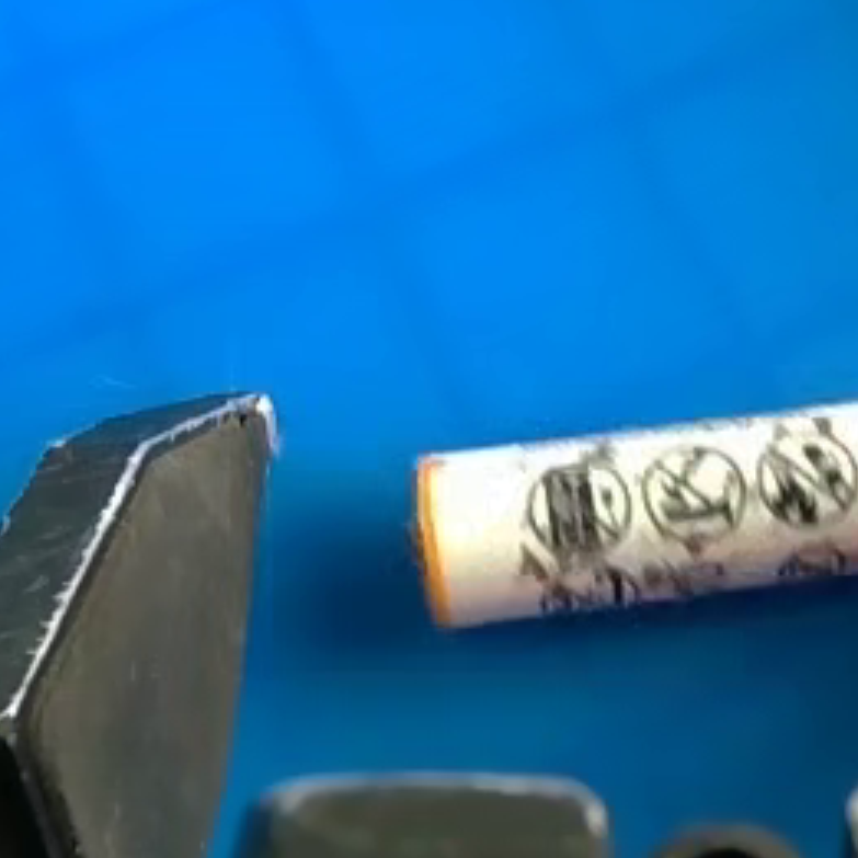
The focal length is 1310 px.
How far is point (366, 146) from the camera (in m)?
0.127
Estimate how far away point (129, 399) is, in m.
0.119
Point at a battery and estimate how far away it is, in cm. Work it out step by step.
Pixel: (721, 504)
Edges: (714, 420), (736, 590)
Size in the image = √((736 − 714)² + (590 − 420)²) = 171 px
Actual size ≈ 1.4 cm
Distance from the camera = focal length × actual size ÷ size in the image = 1310 × 1.4 ÷ 171 = 10.7 cm
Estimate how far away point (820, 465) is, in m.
0.102
